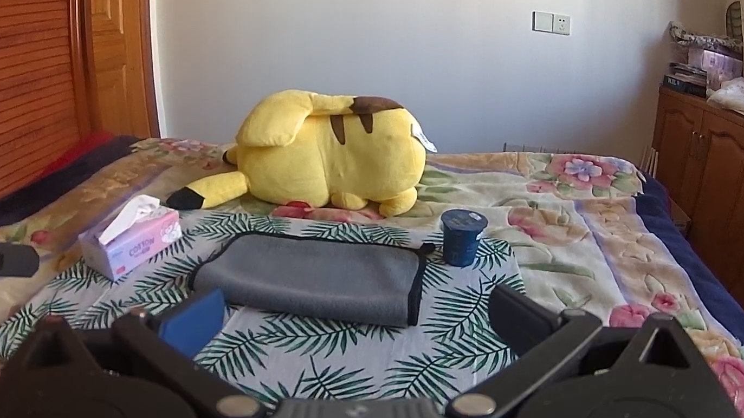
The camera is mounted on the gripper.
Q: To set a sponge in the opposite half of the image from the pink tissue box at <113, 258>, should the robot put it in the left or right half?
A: right
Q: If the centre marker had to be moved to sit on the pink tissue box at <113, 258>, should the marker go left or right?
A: left
